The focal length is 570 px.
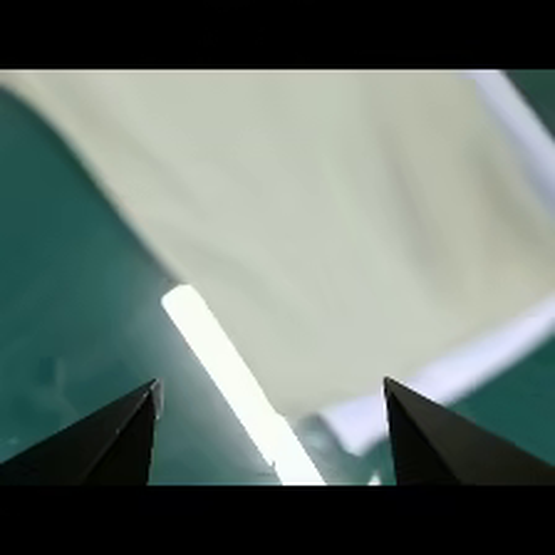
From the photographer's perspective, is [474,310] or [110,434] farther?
[474,310]

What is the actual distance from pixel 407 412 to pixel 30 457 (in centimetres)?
8.9

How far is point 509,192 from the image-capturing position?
341mm

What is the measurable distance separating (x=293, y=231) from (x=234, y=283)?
4.9 centimetres

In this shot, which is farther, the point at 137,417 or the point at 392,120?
the point at 392,120

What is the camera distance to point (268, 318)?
355mm

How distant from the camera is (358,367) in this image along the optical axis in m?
0.353

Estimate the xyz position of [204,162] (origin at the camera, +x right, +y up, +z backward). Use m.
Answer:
(-0.022, 0.088, -0.341)

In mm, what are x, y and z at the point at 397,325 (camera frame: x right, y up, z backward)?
(96, -11, -349)

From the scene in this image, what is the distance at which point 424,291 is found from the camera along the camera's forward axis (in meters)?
0.349

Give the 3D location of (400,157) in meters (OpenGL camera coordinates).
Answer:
(0.094, 0.090, -0.337)

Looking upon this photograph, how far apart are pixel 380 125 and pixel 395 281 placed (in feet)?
0.305

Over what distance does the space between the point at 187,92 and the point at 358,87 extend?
0.100 m

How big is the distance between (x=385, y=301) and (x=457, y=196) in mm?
75

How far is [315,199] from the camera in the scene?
0.339m

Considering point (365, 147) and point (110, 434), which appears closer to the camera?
point (110, 434)

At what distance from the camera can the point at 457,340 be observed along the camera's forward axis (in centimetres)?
34.9

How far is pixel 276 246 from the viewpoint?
34.6cm

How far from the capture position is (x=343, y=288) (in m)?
0.347

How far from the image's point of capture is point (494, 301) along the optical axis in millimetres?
347
